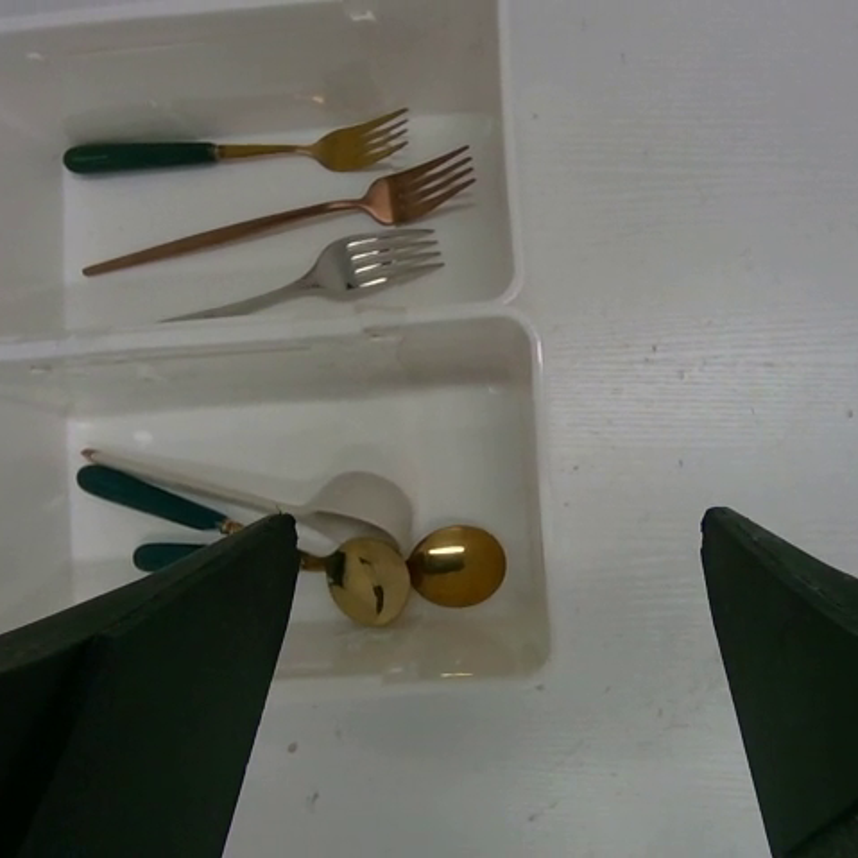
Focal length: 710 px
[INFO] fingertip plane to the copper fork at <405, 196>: 0.247m
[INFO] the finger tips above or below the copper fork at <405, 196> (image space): below
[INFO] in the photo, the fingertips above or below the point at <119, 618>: above
